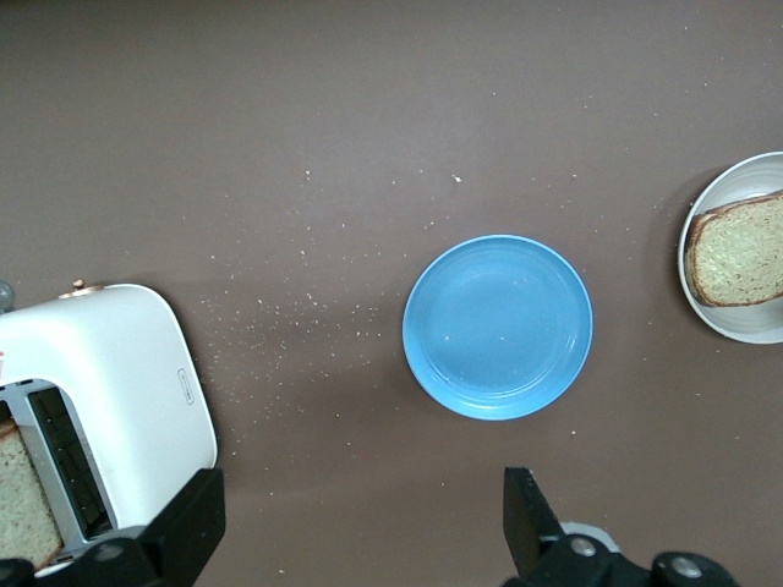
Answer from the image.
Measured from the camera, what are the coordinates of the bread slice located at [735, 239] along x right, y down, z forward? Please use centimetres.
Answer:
(35.9, -6.3, 49.6)
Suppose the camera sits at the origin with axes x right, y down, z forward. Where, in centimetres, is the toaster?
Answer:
(-22.5, 7.3, 36.1)
